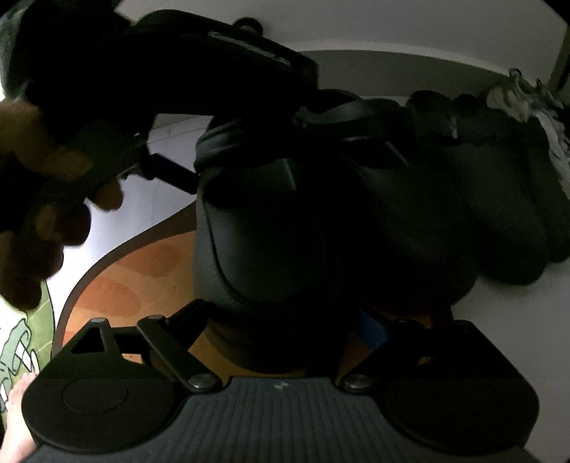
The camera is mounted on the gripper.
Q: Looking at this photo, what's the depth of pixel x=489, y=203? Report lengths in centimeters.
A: 18.5 centimeters.
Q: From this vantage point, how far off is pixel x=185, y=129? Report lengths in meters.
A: 0.268 meters.
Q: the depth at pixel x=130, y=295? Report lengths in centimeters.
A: 21.3 centimeters.
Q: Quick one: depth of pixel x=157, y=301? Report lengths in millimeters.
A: 210 millimeters.
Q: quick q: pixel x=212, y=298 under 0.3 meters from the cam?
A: Yes.
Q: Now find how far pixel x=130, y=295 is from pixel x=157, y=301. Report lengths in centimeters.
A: 3.2 centimeters.
